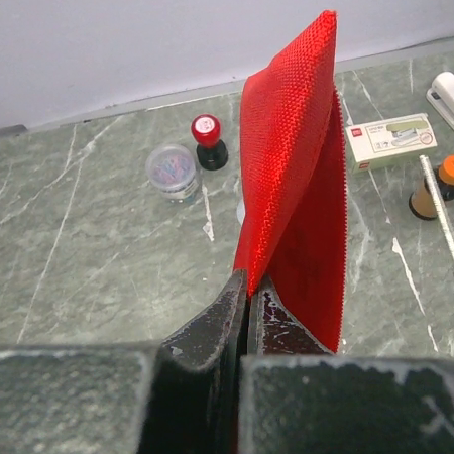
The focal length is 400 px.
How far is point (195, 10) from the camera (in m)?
0.478
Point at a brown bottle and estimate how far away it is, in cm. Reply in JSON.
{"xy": [451, 175], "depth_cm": 42.3}
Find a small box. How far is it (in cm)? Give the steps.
Pixel: (382, 142)
Endpoints: (351, 149), (433, 134)
Span in pixels = sqrt((433 - 351)**2 + (149 - 134)**2) = 83 px
Real span ~ 10.9 cm
Distance = focal length * real span / span in pixels = 400 * 10.9 / 83 = 52.5 cm
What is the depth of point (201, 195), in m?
0.524
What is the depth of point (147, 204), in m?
0.520
